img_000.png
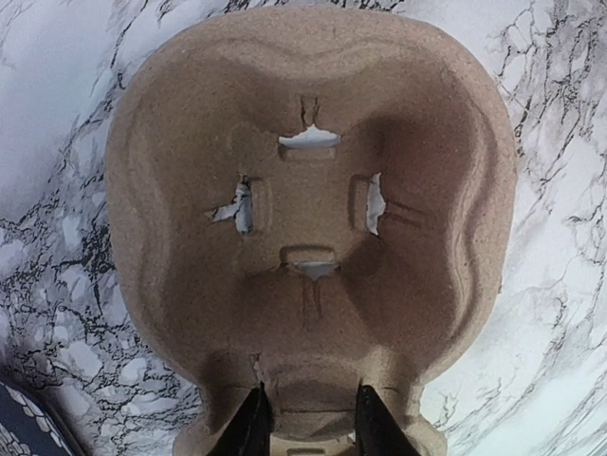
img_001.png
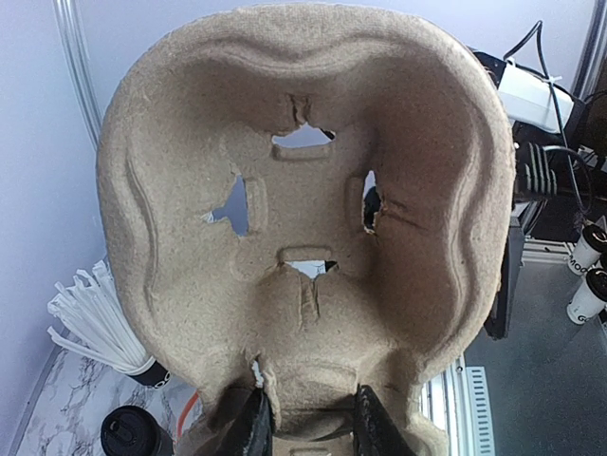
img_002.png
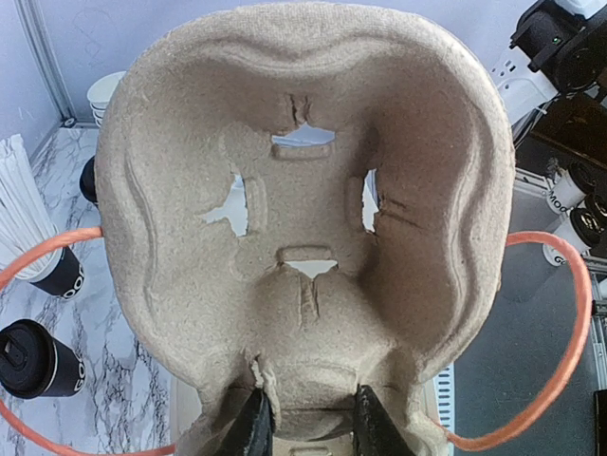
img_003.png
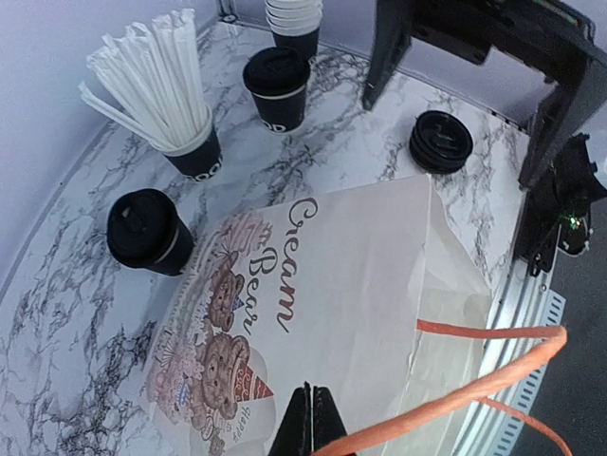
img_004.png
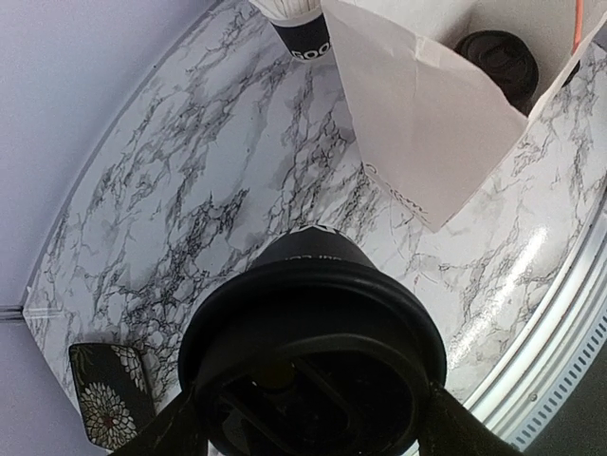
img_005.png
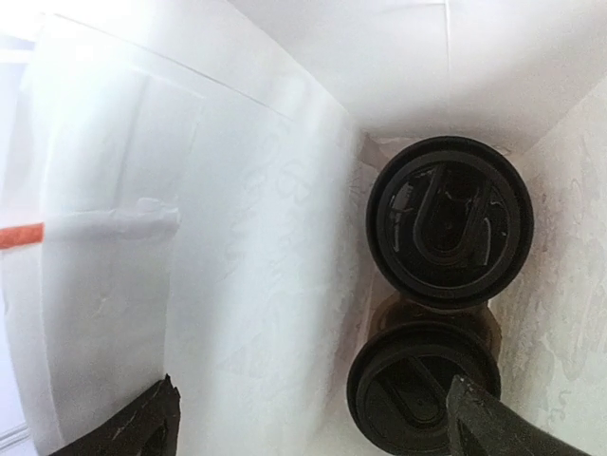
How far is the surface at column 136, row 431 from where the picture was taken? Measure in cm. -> 6.6 cm.
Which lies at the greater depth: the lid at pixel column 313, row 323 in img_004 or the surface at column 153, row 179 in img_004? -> The surface at column 153, row 179 in img_004.
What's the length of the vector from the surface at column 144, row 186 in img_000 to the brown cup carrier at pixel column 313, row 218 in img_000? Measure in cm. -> 5.9 cm.
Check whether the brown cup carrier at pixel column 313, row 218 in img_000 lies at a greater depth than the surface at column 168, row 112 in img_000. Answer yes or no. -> Yes.
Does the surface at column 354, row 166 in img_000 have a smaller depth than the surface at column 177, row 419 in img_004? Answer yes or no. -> No.
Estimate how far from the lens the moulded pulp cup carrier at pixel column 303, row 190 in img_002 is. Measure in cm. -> 10.6 cm.
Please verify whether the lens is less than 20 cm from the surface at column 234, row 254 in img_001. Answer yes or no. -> Yes.
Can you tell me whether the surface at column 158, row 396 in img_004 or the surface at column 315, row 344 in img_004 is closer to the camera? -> The surface at column 315, row 344 in img_004.
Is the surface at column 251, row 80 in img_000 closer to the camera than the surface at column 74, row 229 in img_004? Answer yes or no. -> Yes.
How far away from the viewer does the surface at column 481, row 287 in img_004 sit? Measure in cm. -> 33.2 cm.
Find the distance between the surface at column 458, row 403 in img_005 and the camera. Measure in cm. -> 8.3 cm.
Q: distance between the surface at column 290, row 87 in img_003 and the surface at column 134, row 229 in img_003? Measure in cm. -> 24.8 cm.
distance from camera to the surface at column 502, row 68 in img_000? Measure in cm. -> 10.4 cm.
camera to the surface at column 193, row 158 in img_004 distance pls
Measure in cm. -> 44.3 cm.
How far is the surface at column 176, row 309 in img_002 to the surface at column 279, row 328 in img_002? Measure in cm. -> 3.1 cm.
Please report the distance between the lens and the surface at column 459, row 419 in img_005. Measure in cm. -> 8.1 cm.
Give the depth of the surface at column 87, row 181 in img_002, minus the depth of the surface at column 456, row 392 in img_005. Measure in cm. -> 25.9 cm.
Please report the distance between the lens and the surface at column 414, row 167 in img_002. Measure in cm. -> 8.5 cm.
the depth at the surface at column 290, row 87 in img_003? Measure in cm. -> 36.9 cm.
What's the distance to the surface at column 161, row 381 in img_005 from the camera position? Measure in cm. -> 8.9 cm.
